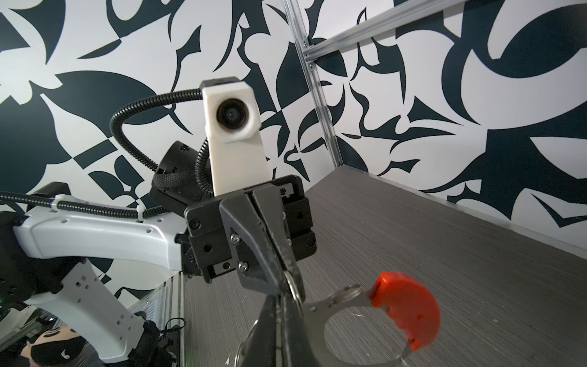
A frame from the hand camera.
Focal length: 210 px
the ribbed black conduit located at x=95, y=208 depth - 26 centimetres
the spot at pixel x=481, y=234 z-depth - 42 centimetres
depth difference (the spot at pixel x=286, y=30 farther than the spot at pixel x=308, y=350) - 61 centimetres
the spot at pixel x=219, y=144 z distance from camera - 15 centimetres
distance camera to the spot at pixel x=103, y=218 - 26 centimetres
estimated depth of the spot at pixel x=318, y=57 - 65 centimetres
